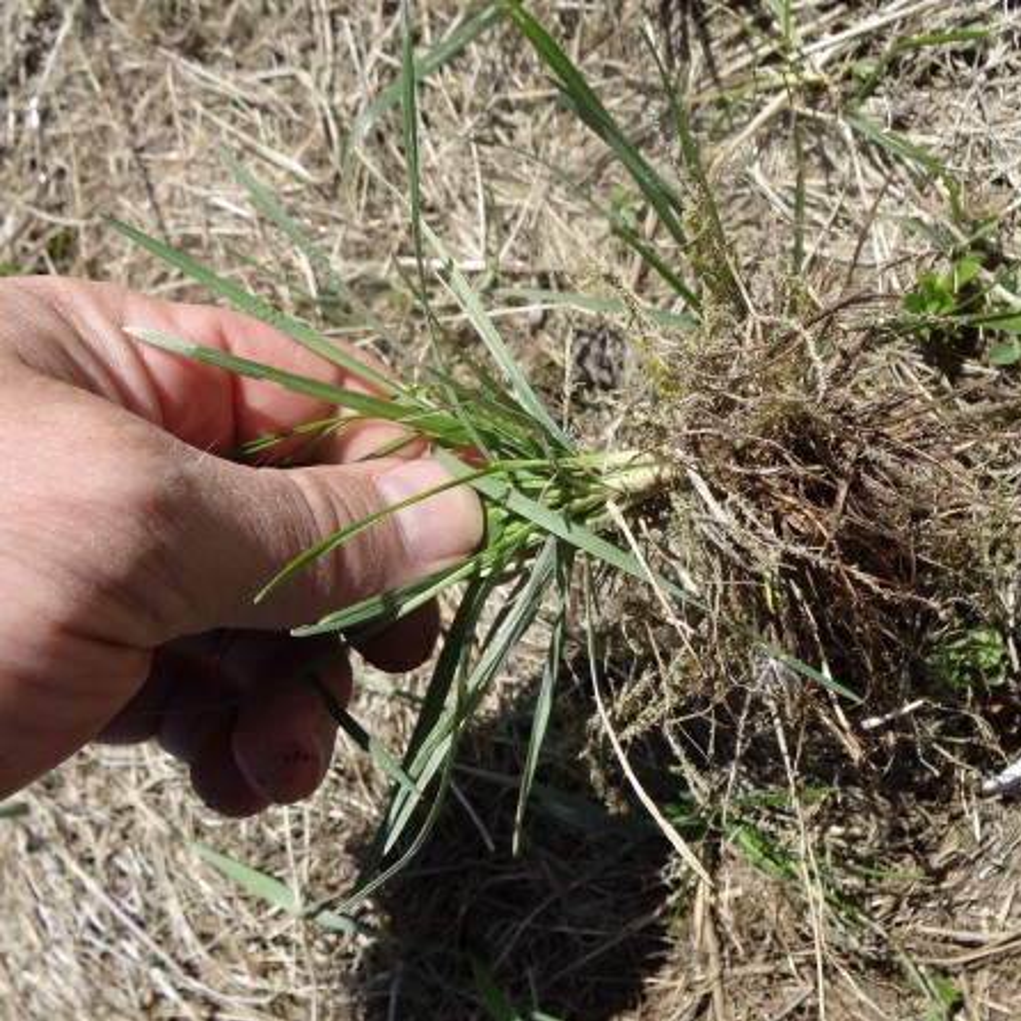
distance the green grass blade at (454, 715) to the broad green leaf at (301, 383) = 56 mm
the narrow green leaf at (259, 310) → the surface at (161, 198) length = 142 mm
dist the surface at (754, 95) to the surface at (85, 143) = 158 mm
depth at the broad green leaf at (301, 383) = 278 mm
